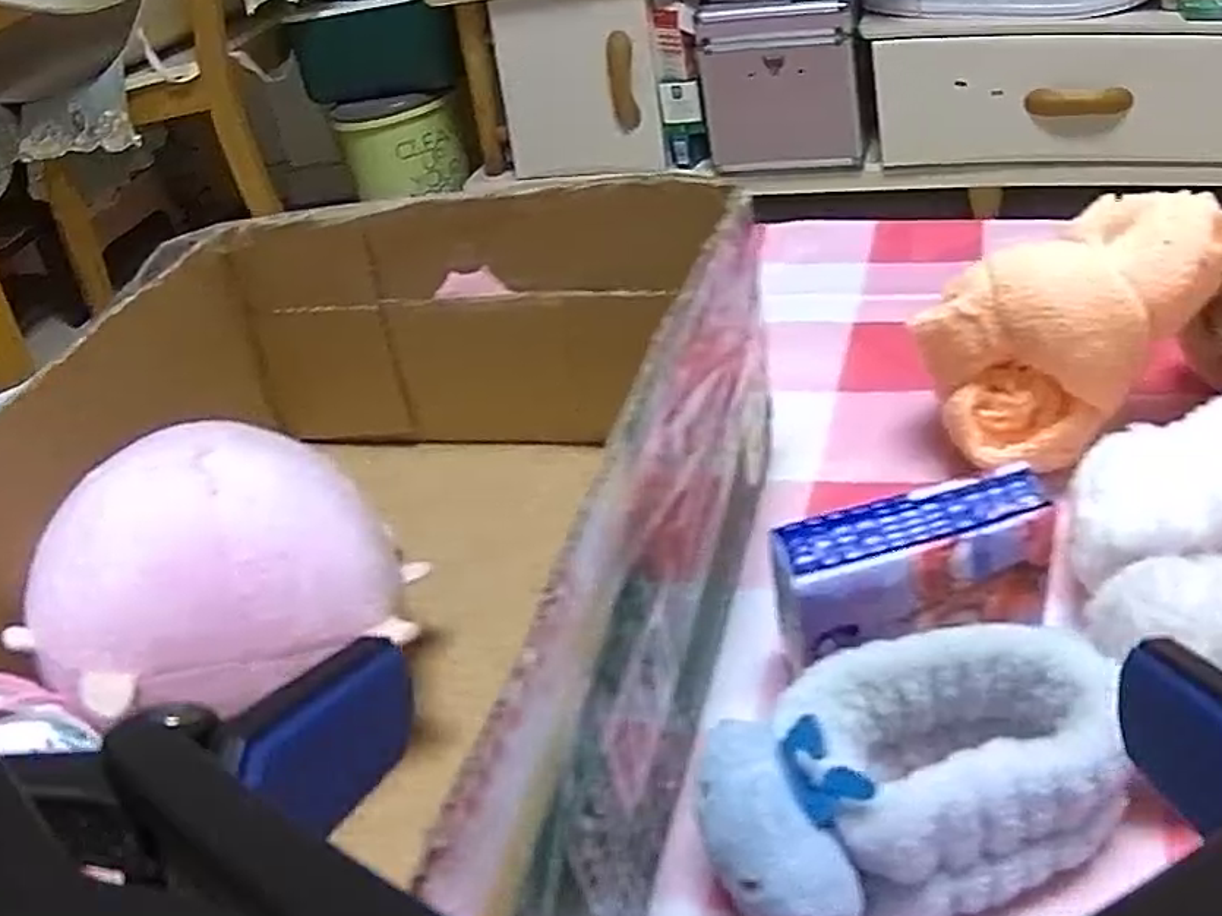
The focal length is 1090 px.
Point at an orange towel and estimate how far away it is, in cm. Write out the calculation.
Location: (1041, 340)
Opposite edges: (948, 433), (1203, 193)
Apparent size = sqrt((1203 - 948)^2 + (433 - 193)^2) = 350 px
True size ≈ 10.6 cm
Depth = focal length * true size / apparent size = 1090 * 10.6 / 350 = 33.0 cm
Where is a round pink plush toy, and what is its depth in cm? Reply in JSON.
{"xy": [204, 565], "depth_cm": 22.3}
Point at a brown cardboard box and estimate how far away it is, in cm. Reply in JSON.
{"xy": [561, 426], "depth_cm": 37.5}
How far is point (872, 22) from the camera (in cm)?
130.2
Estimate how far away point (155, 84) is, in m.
1.314
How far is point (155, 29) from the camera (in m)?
1.291
